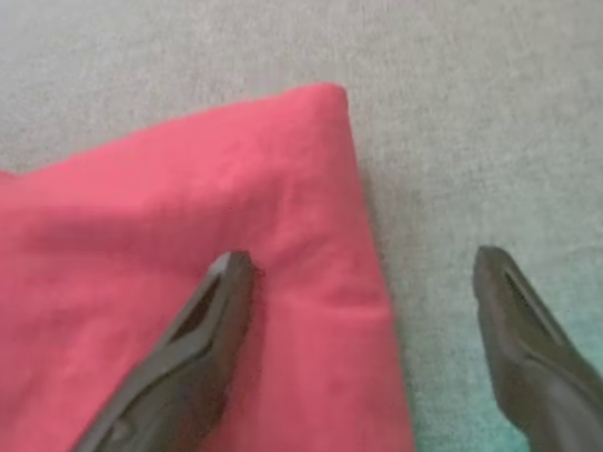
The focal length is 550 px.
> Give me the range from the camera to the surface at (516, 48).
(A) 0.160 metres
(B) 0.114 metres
A
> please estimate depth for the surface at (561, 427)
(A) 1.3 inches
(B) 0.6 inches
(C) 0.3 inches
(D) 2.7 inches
D
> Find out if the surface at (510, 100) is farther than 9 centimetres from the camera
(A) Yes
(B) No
A
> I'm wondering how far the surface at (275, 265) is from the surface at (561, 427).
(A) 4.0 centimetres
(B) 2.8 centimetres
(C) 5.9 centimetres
C
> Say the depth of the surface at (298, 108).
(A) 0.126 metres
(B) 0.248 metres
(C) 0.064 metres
A
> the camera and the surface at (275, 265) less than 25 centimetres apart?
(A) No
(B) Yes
B
